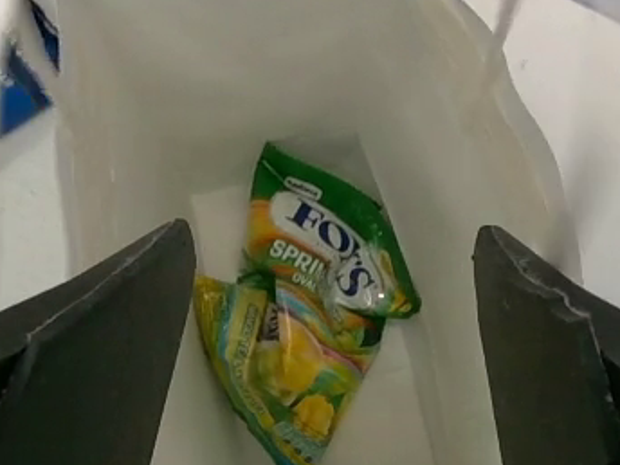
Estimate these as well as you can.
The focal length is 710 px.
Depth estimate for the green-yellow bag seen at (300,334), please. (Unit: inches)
Depth: 15.6 in.

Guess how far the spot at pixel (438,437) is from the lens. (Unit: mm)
About 423 mm from the camera.

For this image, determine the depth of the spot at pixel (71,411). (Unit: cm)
I'd estimate 9.4 cm.

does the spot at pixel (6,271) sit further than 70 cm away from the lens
Nope.

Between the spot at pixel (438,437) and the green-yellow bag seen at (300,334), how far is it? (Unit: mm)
It comes to 107 mm.

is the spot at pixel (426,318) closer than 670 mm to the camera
Yep.

